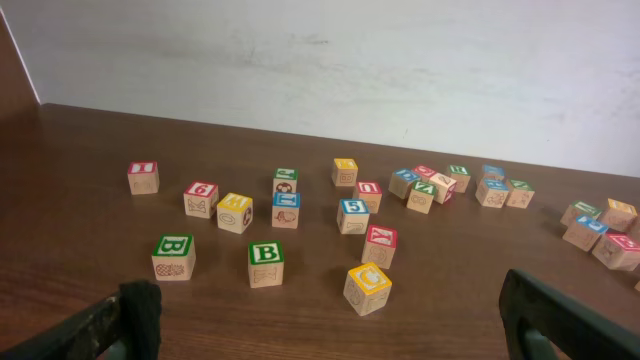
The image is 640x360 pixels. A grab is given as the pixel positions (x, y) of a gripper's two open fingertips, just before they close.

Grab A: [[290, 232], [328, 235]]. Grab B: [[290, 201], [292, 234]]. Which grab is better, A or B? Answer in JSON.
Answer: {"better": "B", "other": "misses"}

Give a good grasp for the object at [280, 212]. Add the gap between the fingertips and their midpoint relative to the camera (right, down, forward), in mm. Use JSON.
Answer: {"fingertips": [[264, 214], [306, 217]], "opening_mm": 51, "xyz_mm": [-42, 42, 389]}

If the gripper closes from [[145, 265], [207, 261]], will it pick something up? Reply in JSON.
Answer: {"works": true}

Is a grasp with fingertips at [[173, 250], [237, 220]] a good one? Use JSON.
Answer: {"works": false, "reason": "finger_hits_object"}

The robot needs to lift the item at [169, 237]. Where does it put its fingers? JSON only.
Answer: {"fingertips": [[147, 264], [205, 263]]}

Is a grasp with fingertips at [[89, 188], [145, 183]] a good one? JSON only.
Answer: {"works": false, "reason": "finger_hits_object"}

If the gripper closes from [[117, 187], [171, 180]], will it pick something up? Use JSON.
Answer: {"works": true}

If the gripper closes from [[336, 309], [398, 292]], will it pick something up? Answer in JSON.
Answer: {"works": true}

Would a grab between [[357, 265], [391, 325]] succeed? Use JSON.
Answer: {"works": true}

